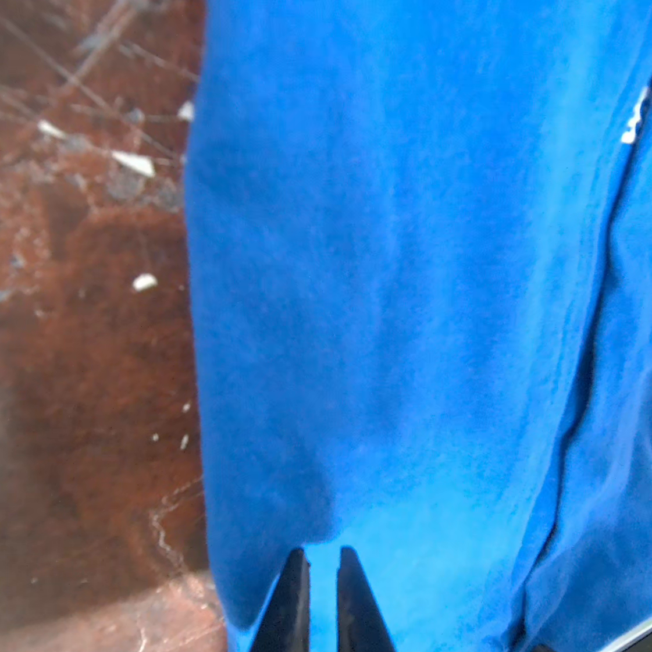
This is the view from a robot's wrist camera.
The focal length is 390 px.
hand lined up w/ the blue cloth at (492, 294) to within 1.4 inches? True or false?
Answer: False.
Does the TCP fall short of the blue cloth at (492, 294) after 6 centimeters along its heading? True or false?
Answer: False.
